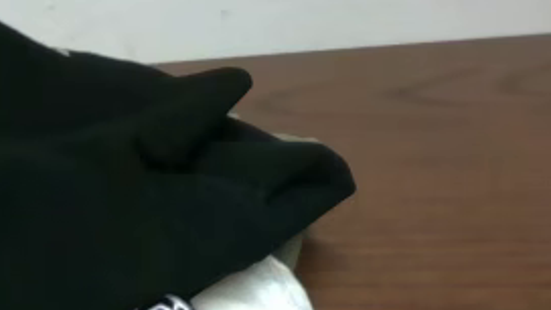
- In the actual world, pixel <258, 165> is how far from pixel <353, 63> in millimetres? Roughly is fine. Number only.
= 364
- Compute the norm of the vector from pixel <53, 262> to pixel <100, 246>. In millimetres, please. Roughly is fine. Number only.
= 13
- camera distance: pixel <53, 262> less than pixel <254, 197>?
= yes
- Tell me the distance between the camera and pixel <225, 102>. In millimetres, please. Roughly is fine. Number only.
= 270
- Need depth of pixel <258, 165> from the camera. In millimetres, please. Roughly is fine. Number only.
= 255
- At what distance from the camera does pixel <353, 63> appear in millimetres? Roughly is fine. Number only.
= 600
